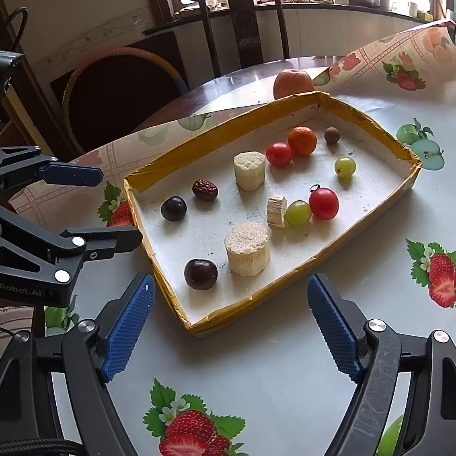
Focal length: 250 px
[request] What camera-frame translation would place the green grape near x=298, y=213 exactly where the red tomato near x=278, y=153 is (left/right, up/down, forward/back)?
[reply] 0.8 cm left, 6.8 cm up, 5.3 cm forward
[request] Estimate the width of the red tomato near x=278, y=153: is it below 2 cm?
[reply] no
[request] To move the red tomato near x=278, y=153 onto the spot where the yellow-green grape near x=344, y=166 is, which way and how far in camera left/right, up/down and forward/back?
[reply] 7.3 cm right, 1.6 cm down, 2.3 cm back
